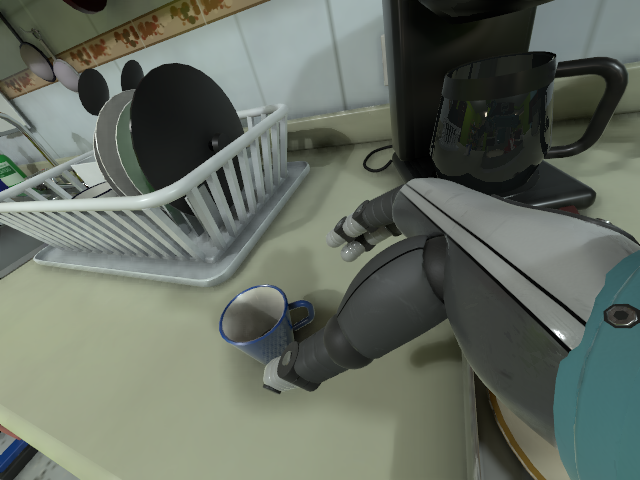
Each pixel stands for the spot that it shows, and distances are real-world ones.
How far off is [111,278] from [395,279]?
501 mm

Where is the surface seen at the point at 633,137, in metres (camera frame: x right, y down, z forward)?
(0.454, -0.148, 0.388)

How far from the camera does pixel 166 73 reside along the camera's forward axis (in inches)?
13.99

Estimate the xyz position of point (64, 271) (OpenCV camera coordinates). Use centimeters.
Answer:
(-46.3, 5.7, 48.6)

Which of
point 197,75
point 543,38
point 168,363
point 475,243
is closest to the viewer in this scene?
point 475,243

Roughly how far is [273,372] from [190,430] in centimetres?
15.4

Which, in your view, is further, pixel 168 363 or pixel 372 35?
pixel 372 35

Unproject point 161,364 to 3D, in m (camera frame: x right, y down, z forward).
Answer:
(-0.165, 0.130, 0.279)

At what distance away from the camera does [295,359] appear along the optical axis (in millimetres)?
118

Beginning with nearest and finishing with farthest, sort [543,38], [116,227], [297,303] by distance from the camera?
1. [297,303]
2. [116,227]
3. [543,38]

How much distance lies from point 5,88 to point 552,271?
1.505 m

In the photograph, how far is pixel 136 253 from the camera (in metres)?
0.445

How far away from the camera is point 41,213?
1.265 feet

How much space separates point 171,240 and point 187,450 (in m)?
0.242

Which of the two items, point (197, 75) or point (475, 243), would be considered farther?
point (197, 75)

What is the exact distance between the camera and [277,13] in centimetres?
52.4

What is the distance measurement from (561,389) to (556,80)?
60.0cm

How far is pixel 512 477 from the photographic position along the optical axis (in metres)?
0.156

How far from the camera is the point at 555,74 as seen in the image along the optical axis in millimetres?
257

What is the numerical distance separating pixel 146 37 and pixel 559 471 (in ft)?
3.124

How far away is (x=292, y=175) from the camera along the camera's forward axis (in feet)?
1.855

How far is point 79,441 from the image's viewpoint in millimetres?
237

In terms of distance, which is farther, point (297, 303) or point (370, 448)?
point (297, 303)
